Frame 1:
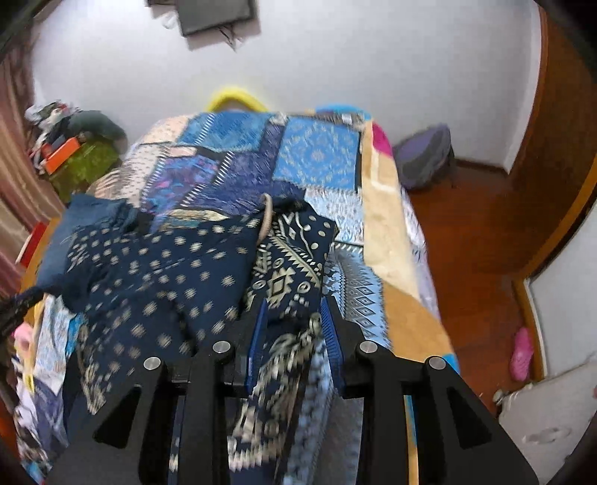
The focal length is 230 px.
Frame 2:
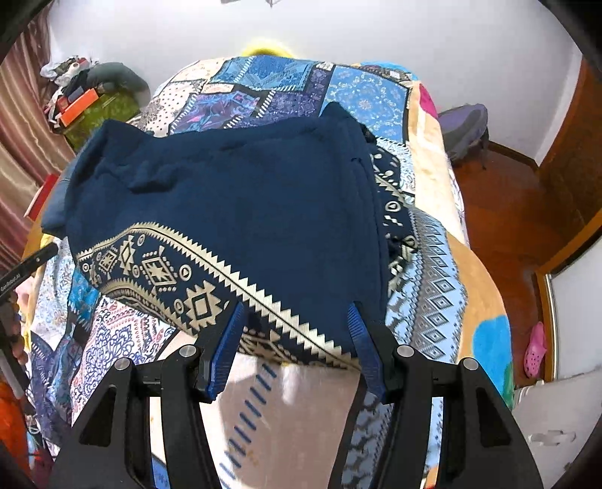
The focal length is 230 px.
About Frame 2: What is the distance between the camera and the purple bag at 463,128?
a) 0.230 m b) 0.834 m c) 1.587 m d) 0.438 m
b) 0.834 m
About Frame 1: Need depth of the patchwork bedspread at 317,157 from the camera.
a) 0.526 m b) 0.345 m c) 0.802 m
a) 0.526 m
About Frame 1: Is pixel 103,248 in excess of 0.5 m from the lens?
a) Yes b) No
b) No
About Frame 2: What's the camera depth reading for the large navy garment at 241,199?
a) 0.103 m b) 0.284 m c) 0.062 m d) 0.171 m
d) 0.171 m
